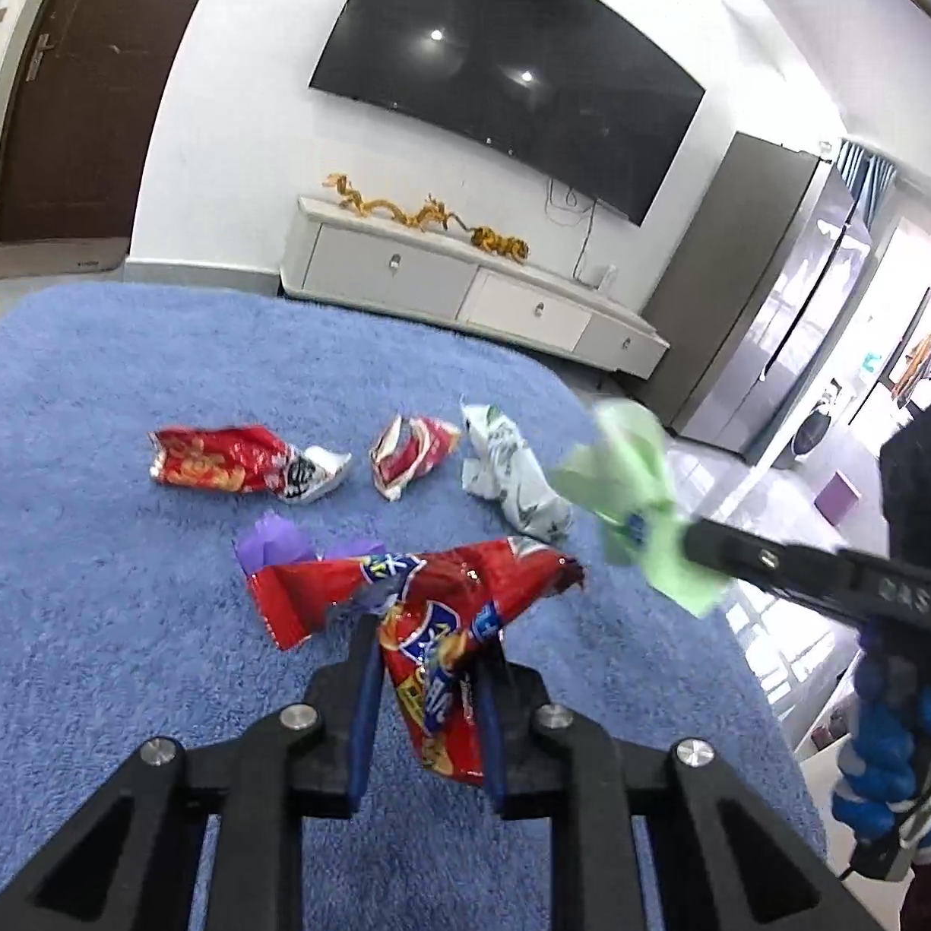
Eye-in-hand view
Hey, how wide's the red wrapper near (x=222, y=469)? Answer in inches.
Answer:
1.5 inches
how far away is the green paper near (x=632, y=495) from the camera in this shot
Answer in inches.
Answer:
7.2 inches
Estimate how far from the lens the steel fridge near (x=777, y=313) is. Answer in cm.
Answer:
163.6 centimeters
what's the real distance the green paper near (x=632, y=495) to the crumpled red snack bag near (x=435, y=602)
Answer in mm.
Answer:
114 millimeters
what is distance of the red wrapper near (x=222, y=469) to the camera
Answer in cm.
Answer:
22.3 centimeters
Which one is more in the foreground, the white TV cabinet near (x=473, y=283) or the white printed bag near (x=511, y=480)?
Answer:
the white printed bag
